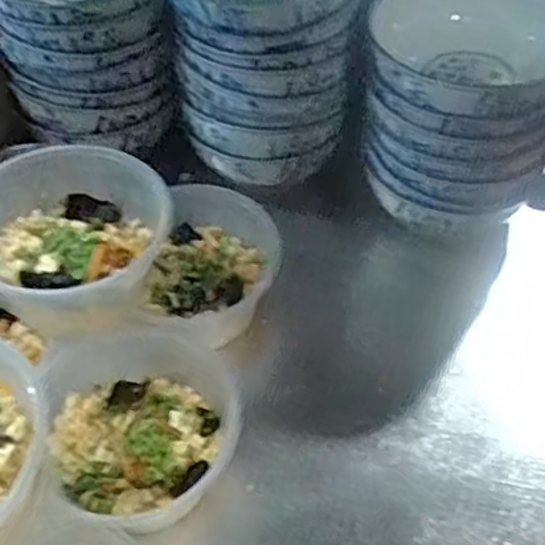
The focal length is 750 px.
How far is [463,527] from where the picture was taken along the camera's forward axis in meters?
0.62

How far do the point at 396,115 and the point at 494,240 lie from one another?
0.19 m

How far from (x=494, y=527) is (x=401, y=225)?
0.33 metres

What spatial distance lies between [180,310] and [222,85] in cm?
23.0

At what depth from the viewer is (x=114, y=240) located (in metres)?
0.64

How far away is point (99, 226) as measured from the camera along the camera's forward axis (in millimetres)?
642

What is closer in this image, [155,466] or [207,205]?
[155,466]

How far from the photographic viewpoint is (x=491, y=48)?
737mm

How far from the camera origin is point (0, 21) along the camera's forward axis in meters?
0.76

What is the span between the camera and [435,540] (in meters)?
0.62

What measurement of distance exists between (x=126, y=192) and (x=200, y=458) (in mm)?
240

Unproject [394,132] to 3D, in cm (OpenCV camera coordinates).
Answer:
(11.7, -13.4, 70.9)

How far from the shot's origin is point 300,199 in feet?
2.75

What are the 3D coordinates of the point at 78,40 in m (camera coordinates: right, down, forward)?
(-0.195, -0.234, 0.745)

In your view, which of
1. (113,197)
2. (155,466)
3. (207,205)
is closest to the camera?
(155,466)

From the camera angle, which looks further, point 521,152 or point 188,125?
point 188,125

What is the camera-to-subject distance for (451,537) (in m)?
0.62

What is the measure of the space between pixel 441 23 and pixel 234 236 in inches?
11.76

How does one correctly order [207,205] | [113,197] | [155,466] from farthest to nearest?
[207,205], [113,197], [155,466]

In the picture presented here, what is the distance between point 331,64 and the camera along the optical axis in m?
0.74

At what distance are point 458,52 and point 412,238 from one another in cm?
20.3

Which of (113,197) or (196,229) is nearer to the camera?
(113,197)

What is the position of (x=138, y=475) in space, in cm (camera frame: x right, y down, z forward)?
(-10.6, 16.1, 59.6)
